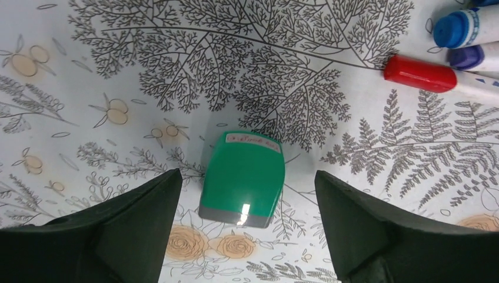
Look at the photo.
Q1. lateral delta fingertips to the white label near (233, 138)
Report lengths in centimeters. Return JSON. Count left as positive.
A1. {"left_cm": 0.7}

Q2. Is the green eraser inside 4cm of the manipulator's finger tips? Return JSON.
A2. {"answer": true}

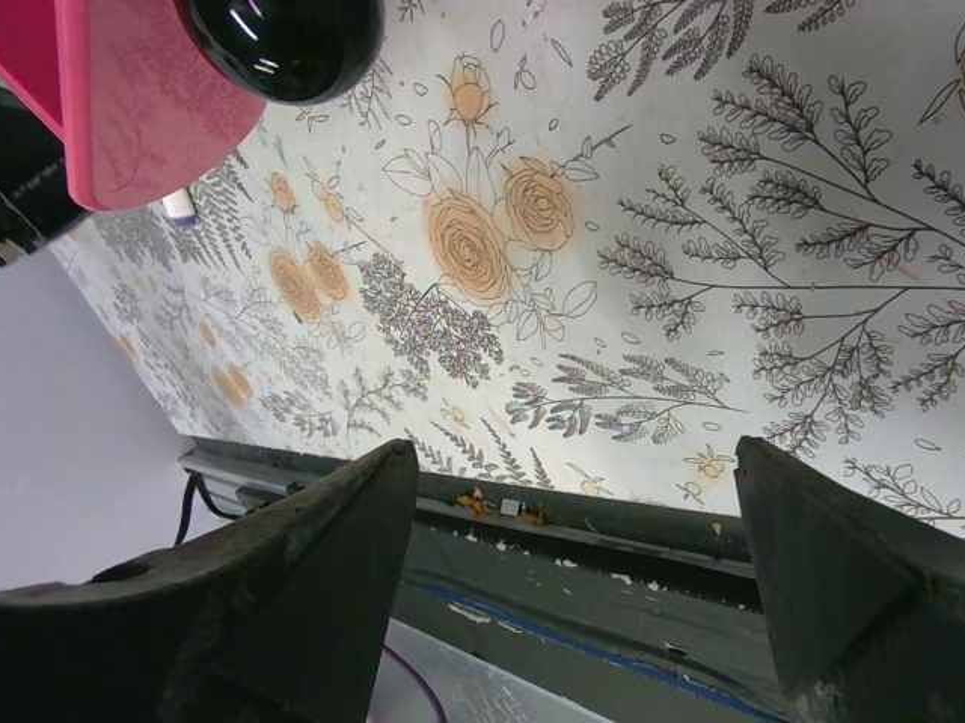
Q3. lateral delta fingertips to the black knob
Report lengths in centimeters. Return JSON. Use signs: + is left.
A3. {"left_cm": 4.2}

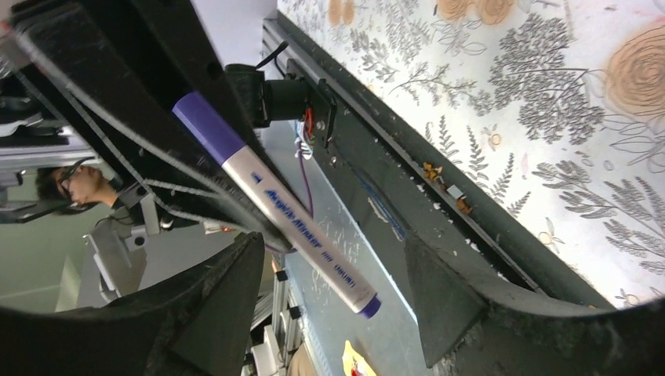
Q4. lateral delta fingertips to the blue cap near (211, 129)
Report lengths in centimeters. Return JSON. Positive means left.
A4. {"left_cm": 5.0}

